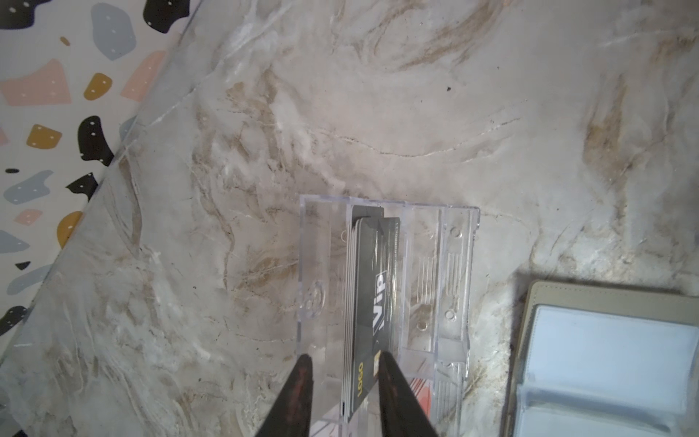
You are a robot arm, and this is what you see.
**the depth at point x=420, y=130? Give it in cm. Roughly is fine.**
19

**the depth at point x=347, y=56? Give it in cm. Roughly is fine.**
20

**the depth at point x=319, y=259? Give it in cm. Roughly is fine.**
21

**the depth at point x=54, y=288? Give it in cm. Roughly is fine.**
27

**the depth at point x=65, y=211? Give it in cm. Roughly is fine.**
24

